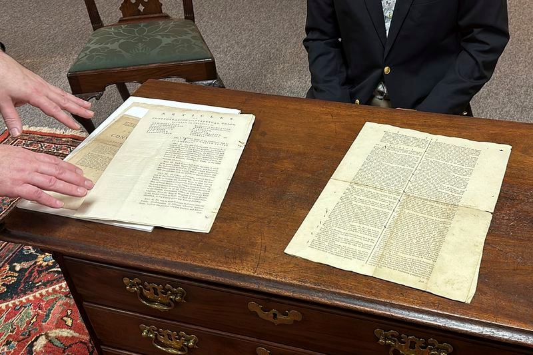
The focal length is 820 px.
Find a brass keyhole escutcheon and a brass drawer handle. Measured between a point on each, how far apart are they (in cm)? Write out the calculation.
Brass keyhole escutcheon: at (275, 314), depth ≈ 141.1 cm
Brass drawer handle: at (411, 344), depth ≈ 135.5 cm
Gap in the image plane ≈ 22.8 cm
Depth gap = 141.1 - 135.5 = 5.6 cm
Straight-line distance = √(gap in the image plane² + depth gap²) = √(22.8² + 5.6²) = 23.5 cm
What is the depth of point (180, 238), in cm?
139.3
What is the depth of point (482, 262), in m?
1.318
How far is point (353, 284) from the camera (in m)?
1.298
